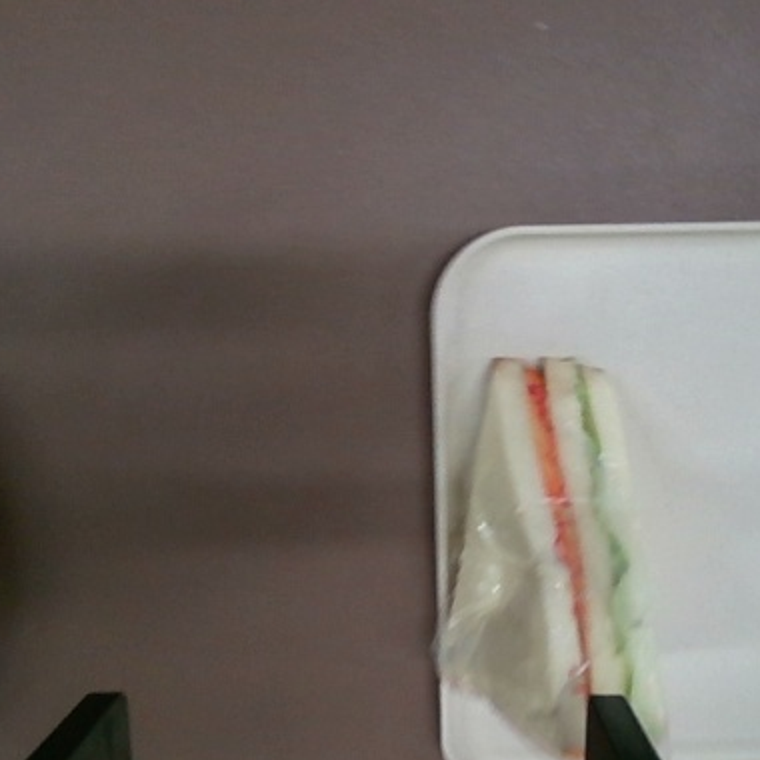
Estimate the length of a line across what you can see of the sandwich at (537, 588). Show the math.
Real span ≈ 15.0 cm
Edge pixels: (506, 358), (560, 754)
Apparent span = √((560 − 506)² + (754 − 358)²) = 400 px
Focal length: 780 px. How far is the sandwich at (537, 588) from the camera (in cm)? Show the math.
Distance from the camera = focal length × real span ÷ apparent span = 780 × 15.0 ÷ 400 = 29.2 cm
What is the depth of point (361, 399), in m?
0.324
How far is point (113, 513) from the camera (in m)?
0.338
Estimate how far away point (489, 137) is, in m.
0.292
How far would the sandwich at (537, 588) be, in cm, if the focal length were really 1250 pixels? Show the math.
Distance from the camera = focal length × real span ÷ apparent span = 1250 × 15.0 ÷ 400 = 46.9 cm
